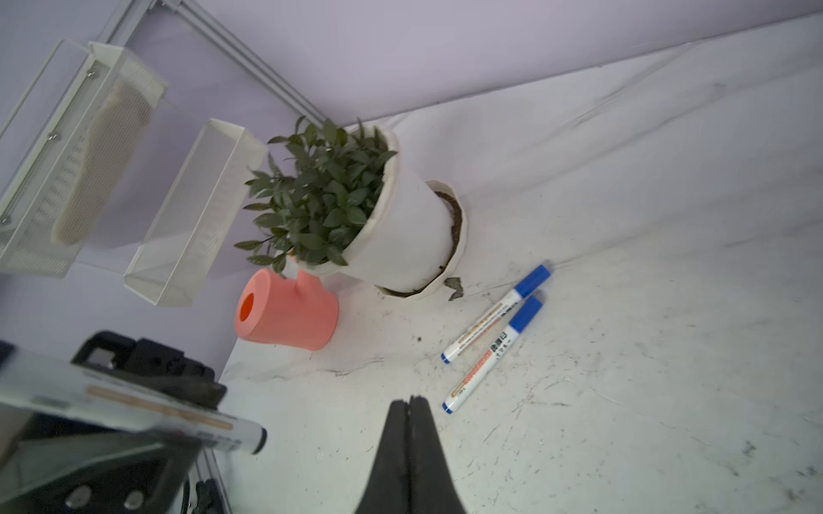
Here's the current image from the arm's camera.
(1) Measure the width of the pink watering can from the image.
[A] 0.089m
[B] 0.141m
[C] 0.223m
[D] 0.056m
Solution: A
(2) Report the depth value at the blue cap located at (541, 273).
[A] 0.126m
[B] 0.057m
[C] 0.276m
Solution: C
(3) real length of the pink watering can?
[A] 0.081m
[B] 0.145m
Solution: B
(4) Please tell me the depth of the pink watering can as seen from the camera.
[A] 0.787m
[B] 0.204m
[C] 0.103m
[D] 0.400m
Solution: D
